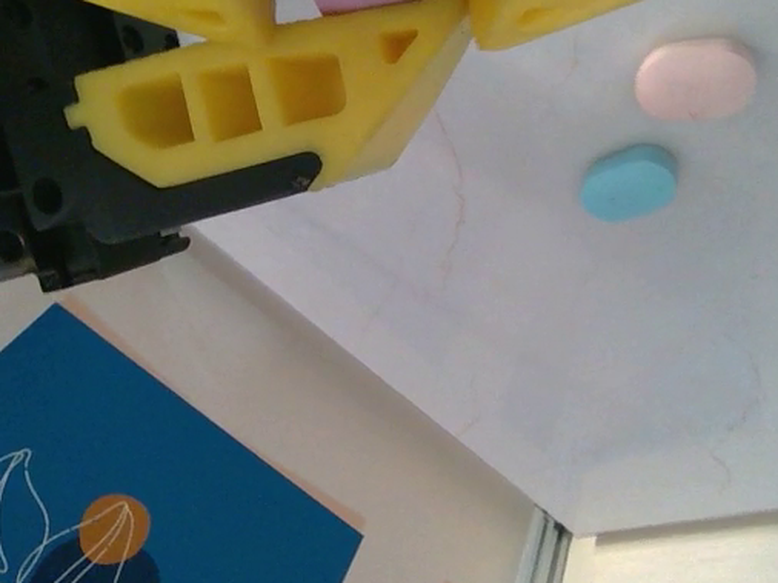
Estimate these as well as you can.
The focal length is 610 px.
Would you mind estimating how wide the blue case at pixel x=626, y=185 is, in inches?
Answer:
2.4
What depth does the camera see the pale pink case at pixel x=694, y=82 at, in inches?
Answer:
13.1
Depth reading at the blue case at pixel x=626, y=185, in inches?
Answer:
15.0
